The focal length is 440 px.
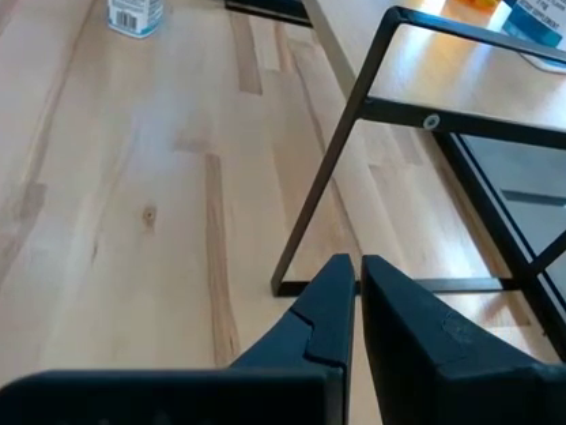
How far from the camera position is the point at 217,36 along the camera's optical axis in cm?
48.0

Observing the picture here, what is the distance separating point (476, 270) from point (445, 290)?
0.043m

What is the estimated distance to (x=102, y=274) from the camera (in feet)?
0.837

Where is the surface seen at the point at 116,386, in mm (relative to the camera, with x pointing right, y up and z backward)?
(-13, -14, -36)

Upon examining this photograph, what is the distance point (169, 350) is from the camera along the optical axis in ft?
0.770

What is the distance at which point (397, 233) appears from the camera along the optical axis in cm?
34.1

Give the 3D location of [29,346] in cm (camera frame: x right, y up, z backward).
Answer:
(-11.9, -6.3, -22.0)

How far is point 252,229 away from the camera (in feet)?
1.004

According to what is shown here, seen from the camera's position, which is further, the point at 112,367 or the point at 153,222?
the point at 153,222

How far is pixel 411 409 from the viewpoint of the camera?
67 millimetres

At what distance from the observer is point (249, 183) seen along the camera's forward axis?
33.6cm

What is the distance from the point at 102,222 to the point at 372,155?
23.5cm

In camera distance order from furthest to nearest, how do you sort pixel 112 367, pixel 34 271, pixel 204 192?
pixel 204 192, pixel 34 271, pixel 112 367

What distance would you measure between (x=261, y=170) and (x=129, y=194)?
0.324 feet

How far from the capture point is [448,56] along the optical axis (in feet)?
0.750

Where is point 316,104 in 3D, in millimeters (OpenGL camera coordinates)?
(34, 108, -439)

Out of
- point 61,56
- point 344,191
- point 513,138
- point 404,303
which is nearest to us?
point 404,303

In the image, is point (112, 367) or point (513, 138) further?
point (112, 367)

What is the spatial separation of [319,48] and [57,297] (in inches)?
16.05

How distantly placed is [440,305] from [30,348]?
211 mm

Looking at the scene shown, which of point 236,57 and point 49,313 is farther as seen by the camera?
point 236,57

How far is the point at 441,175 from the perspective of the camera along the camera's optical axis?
0.411 meters

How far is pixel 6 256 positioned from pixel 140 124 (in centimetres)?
14.1
